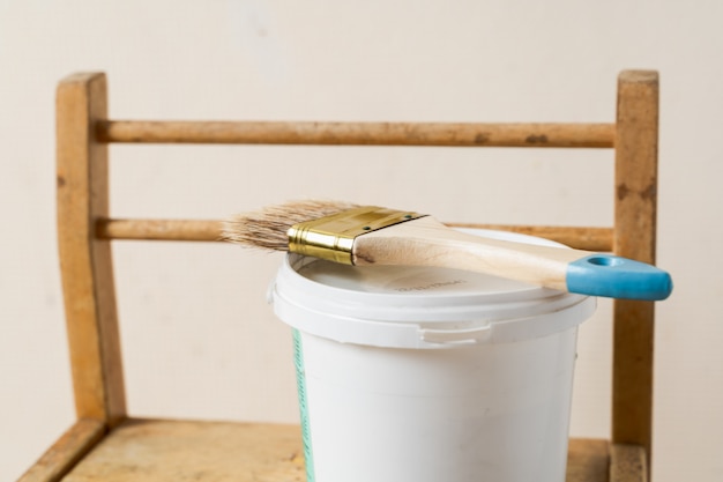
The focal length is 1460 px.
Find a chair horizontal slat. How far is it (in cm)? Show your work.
Pixel: (363, 134)
Opposite edges: (96, 131), (612, 134)
Apparent size = √((612 - 96)² + (134 - 131)²) = 516 px
Actual size ≈ 32.0 cm
Distance = focal length × actual size / apparent size = 1460 × 32.0 / 516 = 90.5 cm
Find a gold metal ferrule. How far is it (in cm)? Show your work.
Pixel: (342, 231)
Opposite edges: (289, 247), (425, 214)
Apparent size = √((425 - 289)² + (247 - 214)²) = 140 px
Actual size ≈ 7.2 cm
Distance = focal length × actual size / apparent size = 1460 × 7.2 / 140 = 75.1 cm
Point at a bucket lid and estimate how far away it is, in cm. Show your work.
Pixel: (419, 304)
Opposite edges: (269, 297), (593, 309)
Apparent size = √((593 - 269)² + (309 - 297)²) = 324 px
Actual size ≈ 15.8 cm
Distance = focal length × actual size / apparent size = 1460 × 15.8 / 324 = 71.2 cm
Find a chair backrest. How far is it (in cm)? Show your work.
Pixel: (103, 228)
Opposite edges: (61, 223), (653, 219)
Apparent size = √((653 - 61)² + (223 - 219)²) = 592 px
Actual size ≈ 37.4 cm
Distance = focal length × actual size / apparent size = 1460 × 37.4 / 592 = 92.2 cm
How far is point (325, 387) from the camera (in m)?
0.739
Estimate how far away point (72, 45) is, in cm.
118.1
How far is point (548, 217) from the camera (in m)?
1.134
